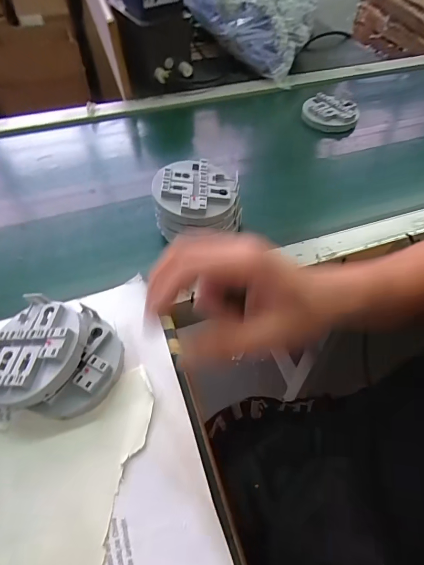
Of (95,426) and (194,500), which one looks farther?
(95,426)

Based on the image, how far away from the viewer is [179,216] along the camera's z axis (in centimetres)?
40.4

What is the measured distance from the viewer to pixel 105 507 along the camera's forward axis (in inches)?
11.27

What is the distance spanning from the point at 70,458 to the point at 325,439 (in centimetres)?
30.0

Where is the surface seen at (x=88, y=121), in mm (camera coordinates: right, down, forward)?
(-227, -297, 641)

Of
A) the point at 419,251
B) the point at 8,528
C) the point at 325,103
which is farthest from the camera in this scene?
the point at 325,103

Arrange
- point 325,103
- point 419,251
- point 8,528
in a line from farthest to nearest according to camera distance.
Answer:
point 325,103, point 419,251, point 8,528

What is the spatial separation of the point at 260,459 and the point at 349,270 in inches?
12.46

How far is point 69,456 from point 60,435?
0.068 ft

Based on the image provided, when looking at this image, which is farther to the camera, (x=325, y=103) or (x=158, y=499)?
(x=325, y=103)

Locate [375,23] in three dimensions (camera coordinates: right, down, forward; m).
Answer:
(0.485, -0.769, 0.998)

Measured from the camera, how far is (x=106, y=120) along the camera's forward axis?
0.651 metres

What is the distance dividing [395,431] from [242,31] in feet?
2.470

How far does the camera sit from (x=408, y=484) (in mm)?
333

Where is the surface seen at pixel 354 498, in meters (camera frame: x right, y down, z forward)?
(0.145, 0.221, 0.348)

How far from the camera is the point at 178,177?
42.8 cm

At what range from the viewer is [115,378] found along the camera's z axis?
338mm

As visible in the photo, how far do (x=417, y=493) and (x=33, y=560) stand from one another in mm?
338

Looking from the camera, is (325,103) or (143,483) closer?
(143,483)

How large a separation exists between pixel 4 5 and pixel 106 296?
214.9 cm

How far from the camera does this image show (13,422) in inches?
12.69

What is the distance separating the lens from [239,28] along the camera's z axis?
0.689 m

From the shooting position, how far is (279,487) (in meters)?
0.453
